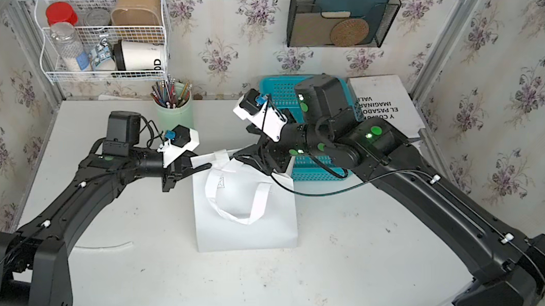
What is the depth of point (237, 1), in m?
1.03
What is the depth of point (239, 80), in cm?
123.2
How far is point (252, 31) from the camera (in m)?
1.10
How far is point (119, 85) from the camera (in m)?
1.24
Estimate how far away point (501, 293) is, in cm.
40.8
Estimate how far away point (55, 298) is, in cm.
44.4
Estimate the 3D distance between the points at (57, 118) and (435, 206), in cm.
108.3
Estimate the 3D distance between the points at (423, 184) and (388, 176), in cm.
4.2
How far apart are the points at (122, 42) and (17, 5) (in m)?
0.30
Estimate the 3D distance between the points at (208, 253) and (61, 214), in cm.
46.4
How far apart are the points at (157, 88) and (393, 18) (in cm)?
64.0
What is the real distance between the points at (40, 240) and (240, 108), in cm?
34.1
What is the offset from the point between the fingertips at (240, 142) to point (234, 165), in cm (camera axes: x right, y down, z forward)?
-1.2, 4.2, -1.8
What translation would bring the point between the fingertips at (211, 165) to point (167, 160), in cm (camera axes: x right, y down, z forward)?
-8.3, -1.5, -6.1
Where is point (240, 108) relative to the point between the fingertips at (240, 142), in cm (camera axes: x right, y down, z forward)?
-0.4, -5.9, -10.2
